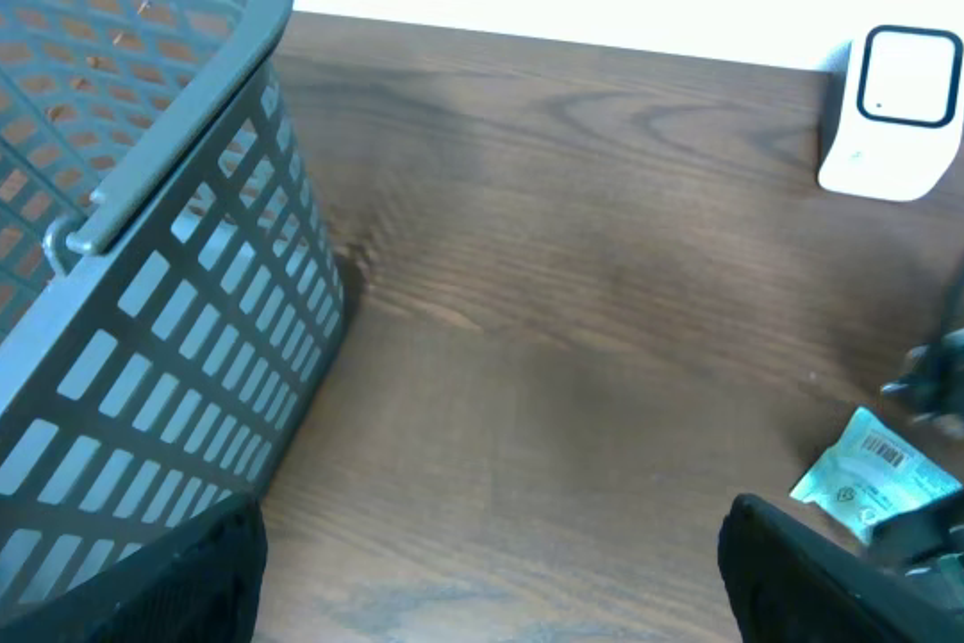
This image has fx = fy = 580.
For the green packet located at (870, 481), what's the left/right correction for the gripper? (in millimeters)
232 millimeters to the right.
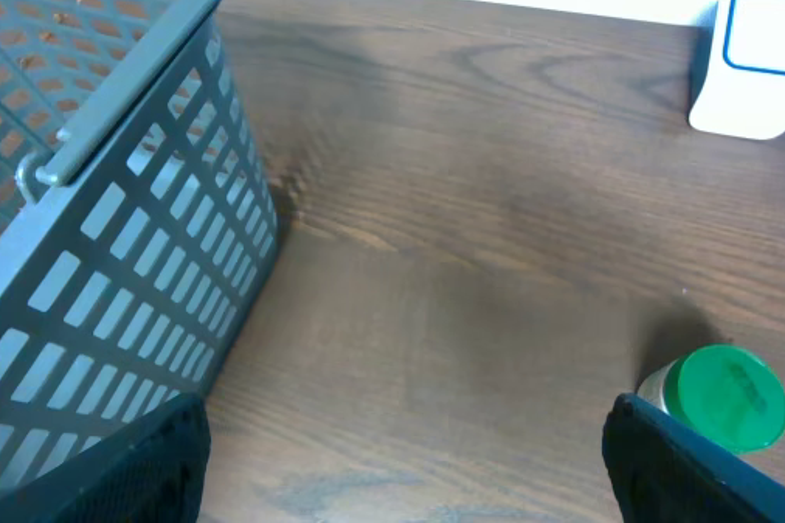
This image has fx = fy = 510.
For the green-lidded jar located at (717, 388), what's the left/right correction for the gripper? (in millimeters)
201 millimeters to the right.
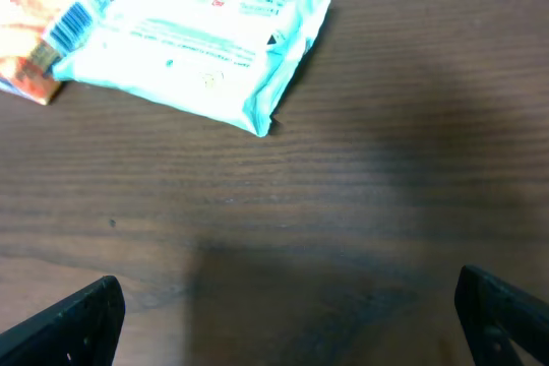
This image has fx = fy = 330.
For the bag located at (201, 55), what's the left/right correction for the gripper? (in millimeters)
35 millimeters to the left.
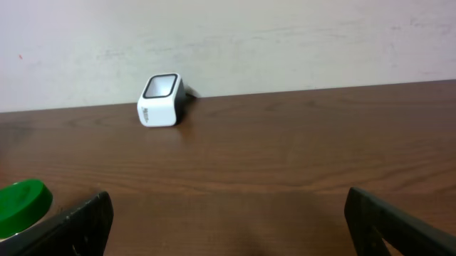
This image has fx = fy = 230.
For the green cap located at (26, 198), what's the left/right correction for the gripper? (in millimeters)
223 millimeters to the left.
